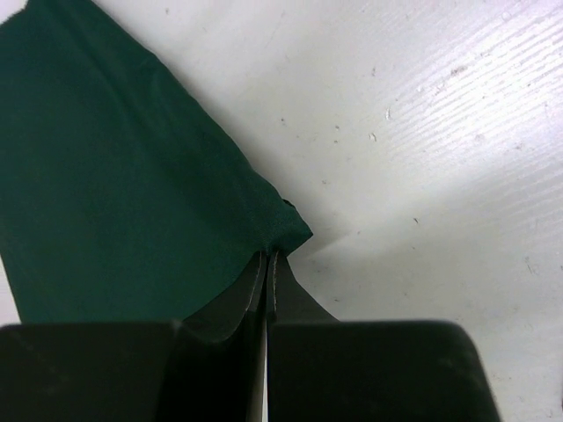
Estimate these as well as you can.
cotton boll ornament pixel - no cotton boll ornament in view
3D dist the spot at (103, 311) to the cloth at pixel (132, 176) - 10.9 cm
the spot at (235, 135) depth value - 20.2 cm
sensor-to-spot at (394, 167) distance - 16.0 cm
